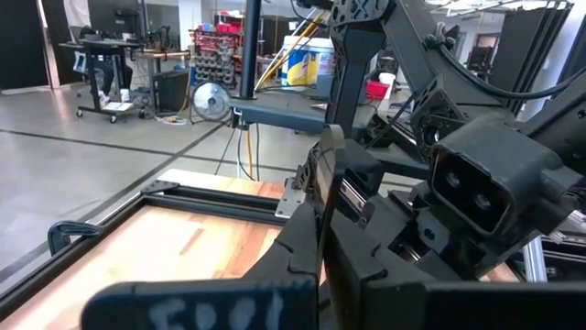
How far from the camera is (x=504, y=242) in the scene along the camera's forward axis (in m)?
0.154

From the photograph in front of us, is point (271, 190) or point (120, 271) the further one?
point (271, 190)

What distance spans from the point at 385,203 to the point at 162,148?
131.09 inches

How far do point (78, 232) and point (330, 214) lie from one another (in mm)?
549

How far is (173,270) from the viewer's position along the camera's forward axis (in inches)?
18.10

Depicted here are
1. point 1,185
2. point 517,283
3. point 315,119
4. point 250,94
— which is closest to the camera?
point 517,283

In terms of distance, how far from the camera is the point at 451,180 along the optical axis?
6.38 inches

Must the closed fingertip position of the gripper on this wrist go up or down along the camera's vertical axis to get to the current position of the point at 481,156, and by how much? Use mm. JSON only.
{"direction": "up", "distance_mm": 25}

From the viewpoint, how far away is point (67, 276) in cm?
43.1

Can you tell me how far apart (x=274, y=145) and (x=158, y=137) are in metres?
1.363

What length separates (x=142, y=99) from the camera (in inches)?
166.76

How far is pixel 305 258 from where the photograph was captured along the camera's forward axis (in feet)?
0.223

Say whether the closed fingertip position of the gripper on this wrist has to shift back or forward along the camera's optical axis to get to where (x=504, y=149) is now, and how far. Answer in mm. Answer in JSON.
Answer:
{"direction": "forward", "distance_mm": 33}

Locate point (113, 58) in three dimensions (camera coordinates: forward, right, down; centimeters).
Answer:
(391.7, -242.3, -145.8)

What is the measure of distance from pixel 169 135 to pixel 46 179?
54.63 inches

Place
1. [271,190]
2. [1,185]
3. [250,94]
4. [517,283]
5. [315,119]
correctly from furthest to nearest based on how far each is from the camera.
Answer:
[1,185], [250,94], [315,119], [271,190], [517,283]

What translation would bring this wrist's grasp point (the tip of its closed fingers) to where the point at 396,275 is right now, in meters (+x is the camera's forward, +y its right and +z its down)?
(-0.049, 0.011, 0.003)

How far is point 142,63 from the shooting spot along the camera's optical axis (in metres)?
4.303

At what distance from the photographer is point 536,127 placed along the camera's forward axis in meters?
0.179

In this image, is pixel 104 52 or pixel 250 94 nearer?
pixel 250 94

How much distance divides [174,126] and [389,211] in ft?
13.320

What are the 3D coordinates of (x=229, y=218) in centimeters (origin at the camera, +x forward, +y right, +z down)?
(60.7, -13.6, 10.4)

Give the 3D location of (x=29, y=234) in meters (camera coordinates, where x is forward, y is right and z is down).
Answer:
(1.732, -1.571, 0.393)

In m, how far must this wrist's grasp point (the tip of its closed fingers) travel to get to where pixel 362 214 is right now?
0.088

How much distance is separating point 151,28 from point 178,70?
2.246ft

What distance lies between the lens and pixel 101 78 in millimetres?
3971

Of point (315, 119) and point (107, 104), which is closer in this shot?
point (315, 119)
